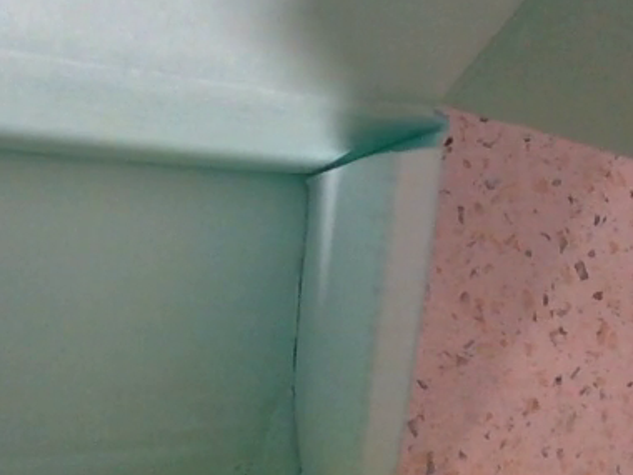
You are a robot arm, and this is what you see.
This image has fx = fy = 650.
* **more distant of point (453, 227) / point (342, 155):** point (453, 227)
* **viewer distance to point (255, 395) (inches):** 4.2
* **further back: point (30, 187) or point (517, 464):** point (517, 464)
